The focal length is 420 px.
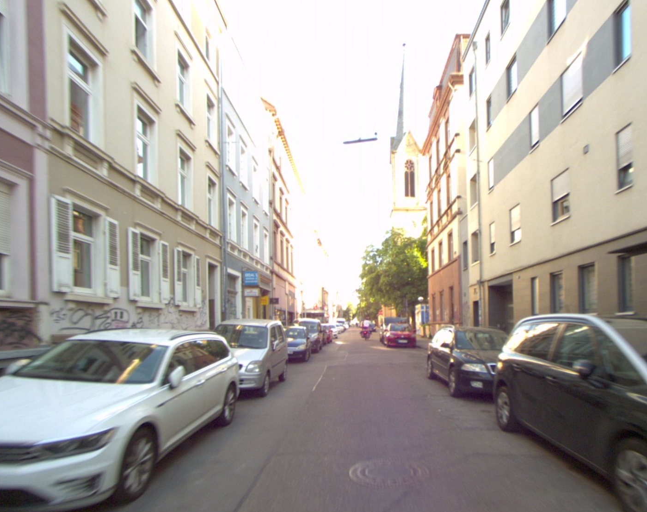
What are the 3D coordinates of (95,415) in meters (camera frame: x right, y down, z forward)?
(-2.04, 1.44, 3.77)

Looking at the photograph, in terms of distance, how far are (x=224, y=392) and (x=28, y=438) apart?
3.02 metres

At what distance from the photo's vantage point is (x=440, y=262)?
30.0m

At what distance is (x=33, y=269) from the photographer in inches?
313

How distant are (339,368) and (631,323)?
352 inches

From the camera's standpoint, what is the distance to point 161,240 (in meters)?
13.0

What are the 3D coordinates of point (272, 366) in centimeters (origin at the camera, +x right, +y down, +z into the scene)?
(-113, 252, 941)

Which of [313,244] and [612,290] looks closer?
[612,290]

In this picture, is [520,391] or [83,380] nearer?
[520,391]

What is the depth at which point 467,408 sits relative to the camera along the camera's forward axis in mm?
7661

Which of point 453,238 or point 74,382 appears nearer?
point 74,382

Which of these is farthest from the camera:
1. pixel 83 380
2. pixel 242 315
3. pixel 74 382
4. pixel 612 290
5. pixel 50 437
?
pixel 242 315

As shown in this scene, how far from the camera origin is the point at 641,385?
3075 mm

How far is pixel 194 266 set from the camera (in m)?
15.3

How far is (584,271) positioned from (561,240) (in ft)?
5.03

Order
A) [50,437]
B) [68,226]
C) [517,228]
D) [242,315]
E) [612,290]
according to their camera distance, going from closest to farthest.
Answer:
1. [50,437]
2. [68,226]
3. [612,290]
4. [517,228]
5. [242,315]

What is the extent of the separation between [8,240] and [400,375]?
975 centimetres

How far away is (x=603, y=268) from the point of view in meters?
9.99

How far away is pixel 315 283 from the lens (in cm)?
6031

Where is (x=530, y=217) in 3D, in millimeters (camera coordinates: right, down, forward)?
(7273, -1304, 14582)

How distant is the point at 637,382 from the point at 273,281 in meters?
25.1

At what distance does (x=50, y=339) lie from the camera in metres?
8.10

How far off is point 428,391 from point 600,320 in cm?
475
